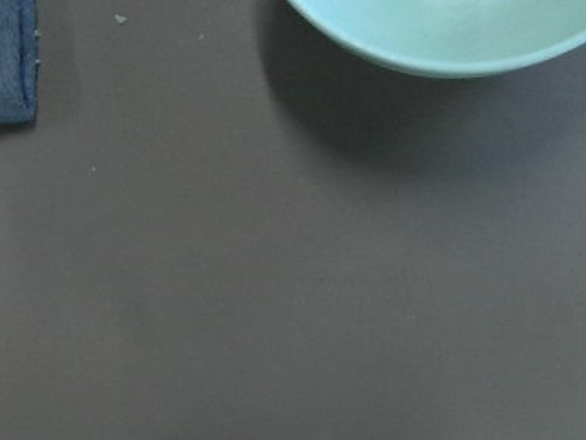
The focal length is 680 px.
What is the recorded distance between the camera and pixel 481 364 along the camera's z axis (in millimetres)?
240

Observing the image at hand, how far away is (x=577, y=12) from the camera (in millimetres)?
203

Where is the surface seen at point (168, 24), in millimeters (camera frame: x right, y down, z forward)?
(-48, -76, 258)

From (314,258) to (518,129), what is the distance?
0.087m

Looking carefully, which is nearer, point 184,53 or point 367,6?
point 367,6

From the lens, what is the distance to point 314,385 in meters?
0.245

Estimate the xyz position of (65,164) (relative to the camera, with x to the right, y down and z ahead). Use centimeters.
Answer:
(-8.8, -2.1, 25.9)

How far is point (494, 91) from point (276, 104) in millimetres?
80

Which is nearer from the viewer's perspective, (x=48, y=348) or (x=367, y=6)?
(x=367, y=6)

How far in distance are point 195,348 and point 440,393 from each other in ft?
0.293

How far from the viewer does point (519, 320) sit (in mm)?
239

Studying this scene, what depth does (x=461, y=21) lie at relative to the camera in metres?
0.237

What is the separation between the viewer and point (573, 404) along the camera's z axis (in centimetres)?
23.6

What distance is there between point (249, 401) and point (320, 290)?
48 millimetres

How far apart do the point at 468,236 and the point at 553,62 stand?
7.1 centimetres

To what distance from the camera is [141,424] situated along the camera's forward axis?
0.823 ft

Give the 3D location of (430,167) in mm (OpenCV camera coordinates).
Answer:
(50, -19, 245)

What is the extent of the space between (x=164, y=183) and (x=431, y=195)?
100mm

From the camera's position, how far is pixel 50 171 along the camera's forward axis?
0.260 metres

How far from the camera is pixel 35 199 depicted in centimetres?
26.0

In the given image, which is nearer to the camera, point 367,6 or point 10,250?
point 367,6
